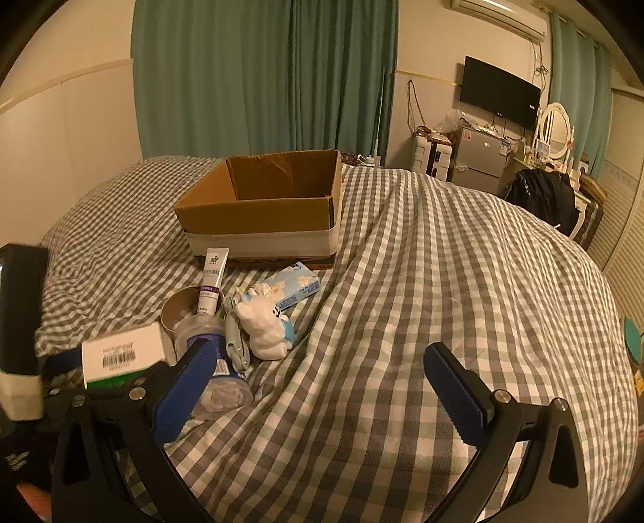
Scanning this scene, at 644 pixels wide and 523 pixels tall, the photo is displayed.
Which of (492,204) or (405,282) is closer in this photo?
(405,282)

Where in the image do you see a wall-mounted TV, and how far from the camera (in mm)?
(499, 94), 1283 mm

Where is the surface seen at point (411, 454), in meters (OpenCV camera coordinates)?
(0.048, 0.096, 0.098)

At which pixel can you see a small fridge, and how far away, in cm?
[476, 153], 143.7 cm

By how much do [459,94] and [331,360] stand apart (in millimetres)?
2341

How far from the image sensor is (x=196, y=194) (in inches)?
13.65

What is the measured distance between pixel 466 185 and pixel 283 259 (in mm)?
1840

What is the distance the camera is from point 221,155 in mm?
1375

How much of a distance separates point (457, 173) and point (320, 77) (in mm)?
1518

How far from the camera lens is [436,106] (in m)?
1.634

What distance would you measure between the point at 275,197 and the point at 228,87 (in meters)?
1.322

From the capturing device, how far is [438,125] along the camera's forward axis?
67.92 inches

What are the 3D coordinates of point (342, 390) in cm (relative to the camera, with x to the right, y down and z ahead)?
(1.5, 8.2, 15.8)

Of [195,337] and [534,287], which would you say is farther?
[534,287]

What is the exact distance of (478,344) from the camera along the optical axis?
14.7cm

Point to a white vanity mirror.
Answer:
(557, 128)

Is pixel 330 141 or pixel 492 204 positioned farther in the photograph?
pixel 330 141

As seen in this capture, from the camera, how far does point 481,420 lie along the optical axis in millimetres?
54

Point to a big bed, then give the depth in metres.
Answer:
[442, 281], 0.241 metres

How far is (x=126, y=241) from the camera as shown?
425 mm

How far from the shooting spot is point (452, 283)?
0.229 m

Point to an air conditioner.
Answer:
(499,15)
